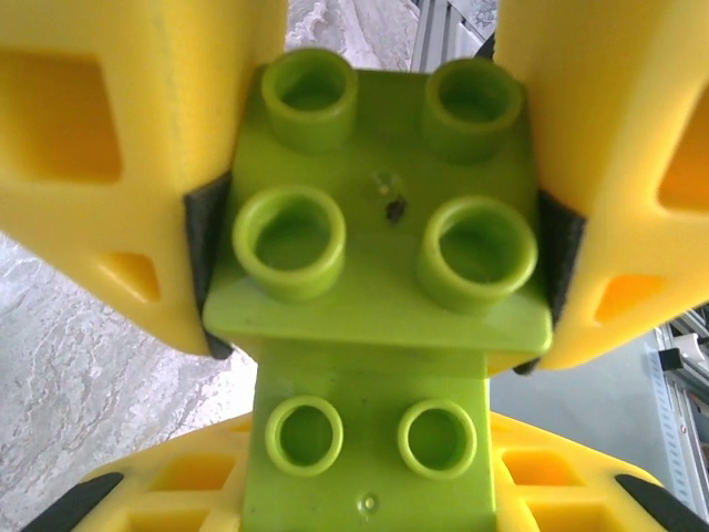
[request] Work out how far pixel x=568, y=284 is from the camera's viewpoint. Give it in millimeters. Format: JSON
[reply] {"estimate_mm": 37}
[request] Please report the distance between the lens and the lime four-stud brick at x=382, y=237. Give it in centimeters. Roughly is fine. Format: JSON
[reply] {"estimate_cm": 4}
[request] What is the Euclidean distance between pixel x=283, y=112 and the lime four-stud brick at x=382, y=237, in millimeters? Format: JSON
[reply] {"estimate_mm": 15}
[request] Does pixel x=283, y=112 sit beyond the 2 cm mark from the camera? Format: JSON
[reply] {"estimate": true}
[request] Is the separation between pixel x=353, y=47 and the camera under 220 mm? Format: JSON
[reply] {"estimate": false}
